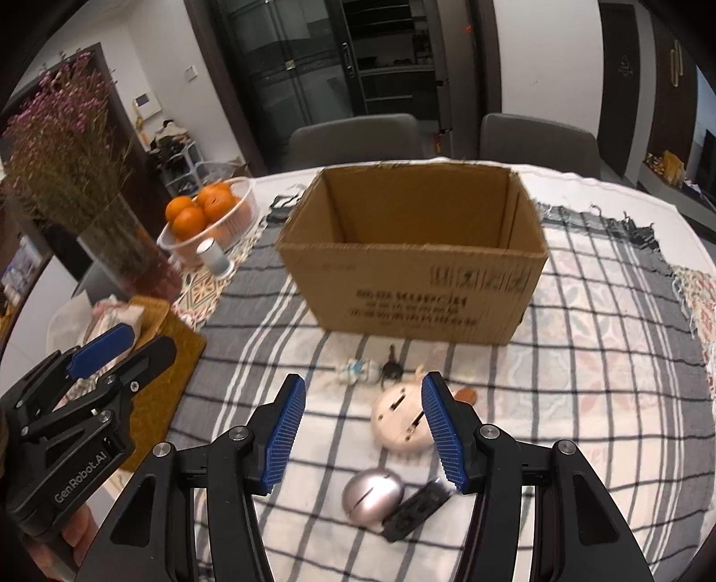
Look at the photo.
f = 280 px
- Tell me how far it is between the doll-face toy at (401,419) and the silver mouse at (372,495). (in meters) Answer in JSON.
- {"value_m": 0.076}
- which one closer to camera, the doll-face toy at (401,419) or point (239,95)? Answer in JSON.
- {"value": "doll-face toy at (401,419)"}
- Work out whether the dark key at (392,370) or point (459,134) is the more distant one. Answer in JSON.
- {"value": "point (459,134)"}
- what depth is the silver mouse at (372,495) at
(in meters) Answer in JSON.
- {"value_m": 0.201}
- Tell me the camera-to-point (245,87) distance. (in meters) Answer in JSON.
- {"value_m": 1.170}
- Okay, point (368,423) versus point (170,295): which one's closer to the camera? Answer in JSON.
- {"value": "point (368,423)"}
